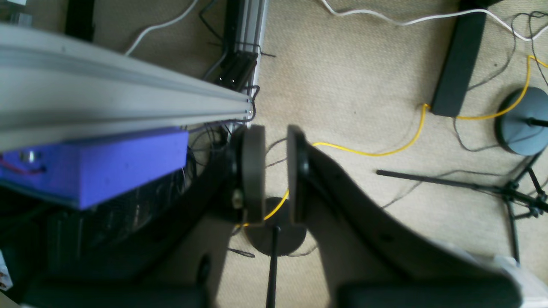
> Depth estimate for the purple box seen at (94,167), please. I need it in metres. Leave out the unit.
0.140
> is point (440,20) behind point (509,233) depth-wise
No.
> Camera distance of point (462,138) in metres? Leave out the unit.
0.739
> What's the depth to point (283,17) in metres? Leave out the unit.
0.683
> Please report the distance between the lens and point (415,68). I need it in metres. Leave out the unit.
0.701
